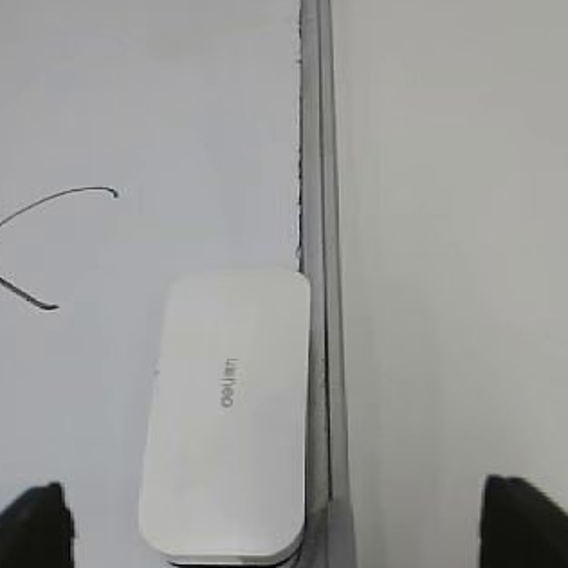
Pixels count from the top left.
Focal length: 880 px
Determine the physical width of the eraser near <224, 417>. In millimetres, please. Roughly is fine.
64 millimetres
Where along the depth axis is the eraser near <224, 417>, counting from the camera in millimetres? Roughly is fine.
348 millimetres
